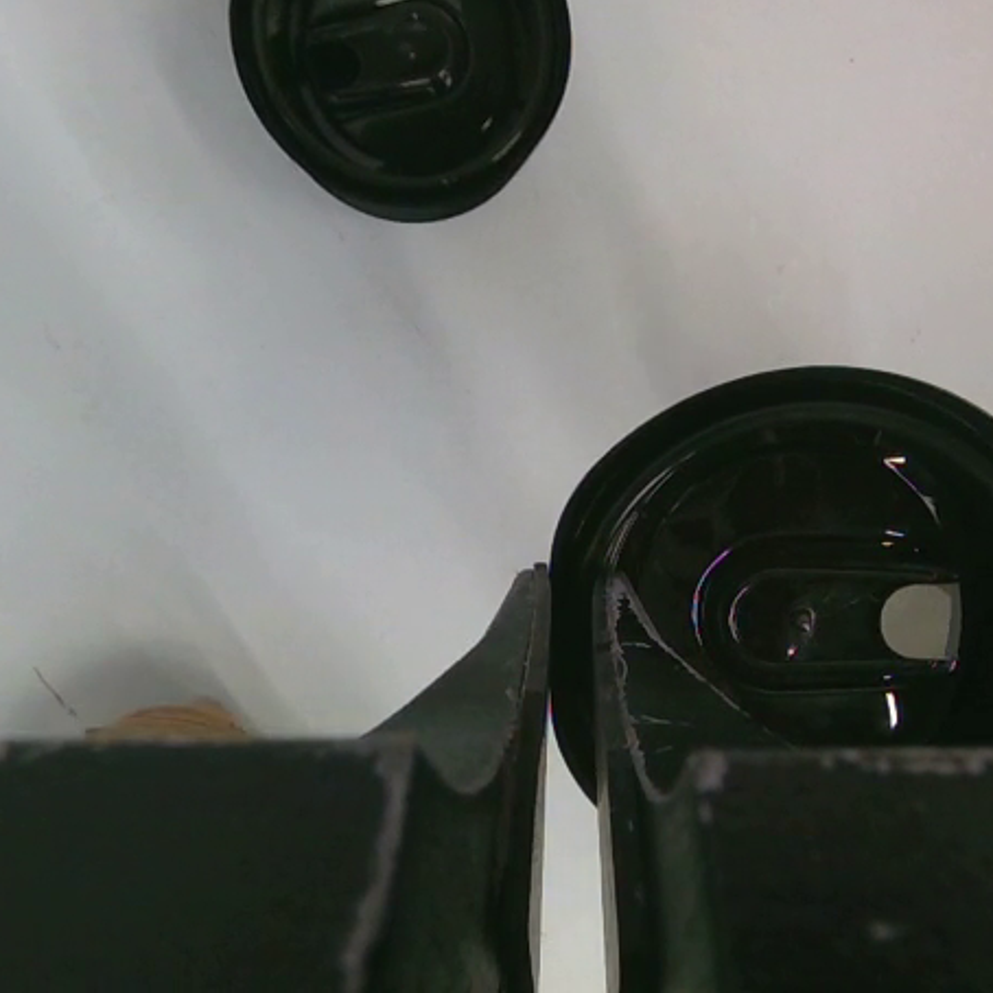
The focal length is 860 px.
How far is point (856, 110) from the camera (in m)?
0.324
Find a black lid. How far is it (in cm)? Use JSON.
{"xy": [403, 64], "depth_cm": 23.8}
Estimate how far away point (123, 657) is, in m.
0.340
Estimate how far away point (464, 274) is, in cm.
31.8
